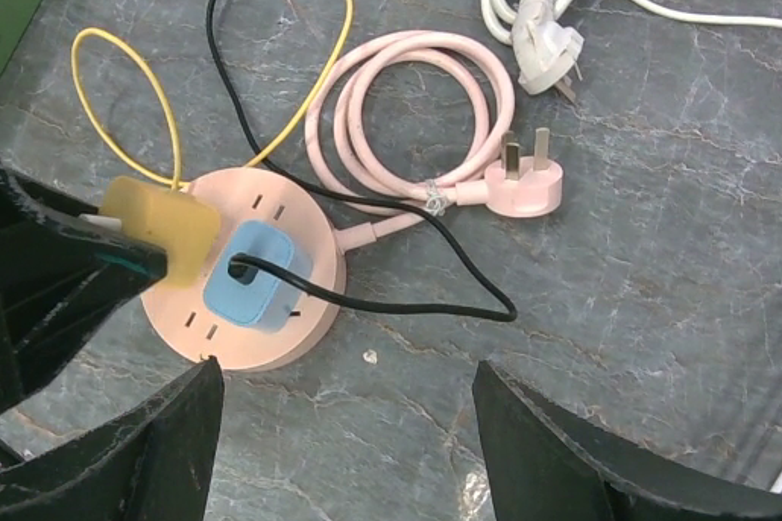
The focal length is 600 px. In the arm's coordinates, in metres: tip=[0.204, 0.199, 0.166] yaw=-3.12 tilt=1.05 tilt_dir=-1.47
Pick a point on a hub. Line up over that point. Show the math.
Hub: pixel (283, 337)
Spot straight below the gripper: (393, 387)
Offset right in the picture: about -0.050 m
Offset up in the picture: about 0.023 m
Picture right, in the arm's axes = (cos(yaw), sin(yaw)) = (cos(-3.12), sin(-3.12)) = (-1.000, -0.022)
Picture up, in the arm's axes = (-sin(yaw), cos(yaw)) = (0.022, -1.000)
Move = offset right * picture right + offset up * picture up = -0.050 * (-1.000, -0.022) + 0.023 * (0.022, -1.000) = (0.051, -0.022) m
Goal = tip + move = (0.204, 0.199) + (0.051, -0.022) = (0.255, 0.177) m
Distance to move = sqrt(0.051^2 + (-0.022)^2) = 0.056 m
Lined up to begin with (within 0.02 m)? 0.056 >= 0.02, so no
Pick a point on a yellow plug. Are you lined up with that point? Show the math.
Yellow plug: pixel (154, 224)
Spot straight below the gripper: (393, 387)
Offset right in the picture: about -0.095 m
Offset up in the picture: about 0.067 m
Picture right, in the arm's axes = (cos(yaw), sin(yaw)) = (cos(-3.12), sin(-3.12)) = (-1.000, -0.022)
Picture up, in the arm's axes = (-sin(yaw), cos(yaw)) = (0.022, -1.000)
Move = offset right * picture right + offset up * picture up = -0.095 * (-1.000, -0.022) + 0.067 * (0.022, -1.000) = (0.096, -0.065) m
Goal = tip + move = (0.204, 0.199) + (0.096, -0.065) = (0.300, 0.134) m
Distance to move = sqrt(0.096^2 + (-0.065)^2) = 0.116 m
Lined up (within 0.02 m)? 0.116 >= 0.02, so no
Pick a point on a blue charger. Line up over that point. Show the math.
Blue charger: pixel (260, 280)
Spot straight below the gripper: (393, 387)
Offset right in the picture: about -0.048 m
Offset up in the picture: about 0.042 m
Picture right, in the arm's axes = (cos(yaw), sin(yaw)) = (cos(-3.12), sin(-3.12)) = (-1.000, -0.022)
Picture up, in the arm's axes = (-sin(yaw), cos(yaw)) = (0.022, -1.000)
Move = offset right * picture right + offset up * picture up = -0.048 * (-1.000, -0.022) + 0.042 * (0.022, -1.000) = (0.049, -0.041) m
Goal = tip + move = (0.204, 0.199) + (0.049, -0.041) = (0.253, 0.158) m
Distance to move = sqrt(0.049^2 + (-0.041)^2) = 0.064 m
Lined up to begin with (within 0.02 m)? 0.064 >= 0.02, so no
